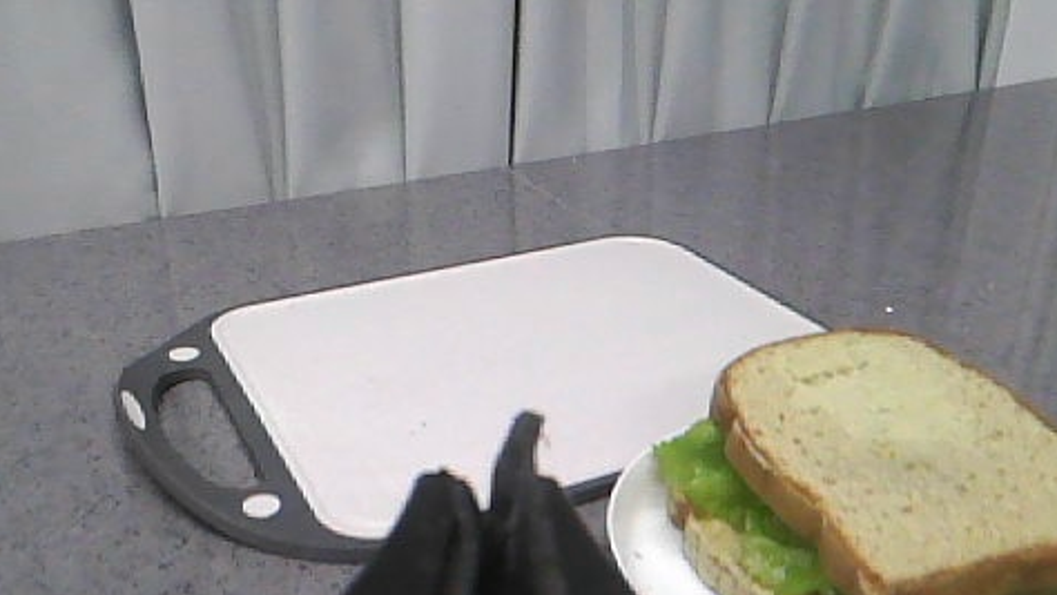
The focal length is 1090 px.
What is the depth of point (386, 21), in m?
0.803
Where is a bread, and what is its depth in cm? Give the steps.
Position in the image: (939, 498)
Edges: (732, 363), (1046, 588)
Size in the image = sqrt((1046 - 732)**2 + (588 - 363)**2) = 386 px
Actual size ~ 13.4 cm
Distance = focal length * actual size / size in the image = 1090 * 13.4 / 386 = 37.8 cm
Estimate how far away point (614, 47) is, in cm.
89.4
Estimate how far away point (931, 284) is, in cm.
66.9
